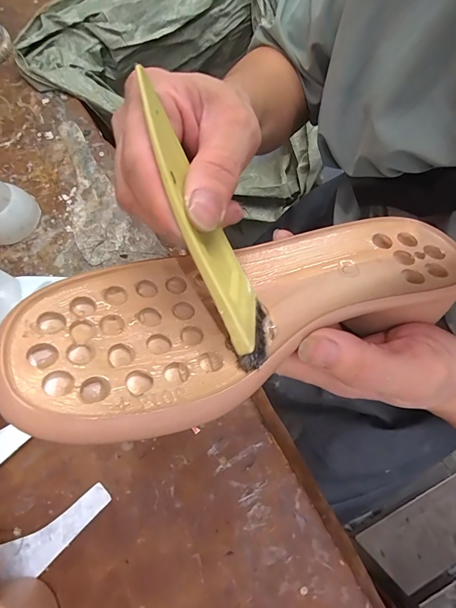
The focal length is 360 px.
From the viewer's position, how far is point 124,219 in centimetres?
41.9

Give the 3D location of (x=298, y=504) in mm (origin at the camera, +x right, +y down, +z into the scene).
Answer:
(64, 183, 336)

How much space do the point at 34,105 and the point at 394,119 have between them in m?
0.467

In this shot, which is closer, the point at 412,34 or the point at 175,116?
the point at 175,116

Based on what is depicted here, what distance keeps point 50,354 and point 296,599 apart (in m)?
0.310

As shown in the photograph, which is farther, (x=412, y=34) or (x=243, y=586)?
(x=243, y=586)

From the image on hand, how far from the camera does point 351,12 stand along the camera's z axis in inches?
9.86

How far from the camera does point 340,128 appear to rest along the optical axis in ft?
0.953

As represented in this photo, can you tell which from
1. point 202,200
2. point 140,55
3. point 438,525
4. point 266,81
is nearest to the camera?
point 202,200

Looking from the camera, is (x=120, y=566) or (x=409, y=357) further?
(x=120, y=566)

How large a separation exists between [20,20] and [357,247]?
0.640 metres

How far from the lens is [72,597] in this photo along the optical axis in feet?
1.035

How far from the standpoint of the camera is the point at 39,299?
0.162 metres

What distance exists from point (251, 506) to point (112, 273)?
26.5 cm

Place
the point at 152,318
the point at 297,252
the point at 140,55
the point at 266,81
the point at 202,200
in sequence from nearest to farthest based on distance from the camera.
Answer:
the point at 202,200 < the point at 152,318 < the point at 297,252 < the point at 266,81 < the point at 140,55

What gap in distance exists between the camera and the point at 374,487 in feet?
1.458

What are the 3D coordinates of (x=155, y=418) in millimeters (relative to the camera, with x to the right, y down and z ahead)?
(-29, 45, 144)

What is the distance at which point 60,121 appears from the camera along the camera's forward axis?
0.462m

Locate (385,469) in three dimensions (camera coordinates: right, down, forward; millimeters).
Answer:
(181, 190, 421)

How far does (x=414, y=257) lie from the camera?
205 mm

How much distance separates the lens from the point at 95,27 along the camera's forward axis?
503 mm

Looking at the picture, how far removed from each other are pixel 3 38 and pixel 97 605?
2.255ft

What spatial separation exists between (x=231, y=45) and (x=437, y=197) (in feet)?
1.843
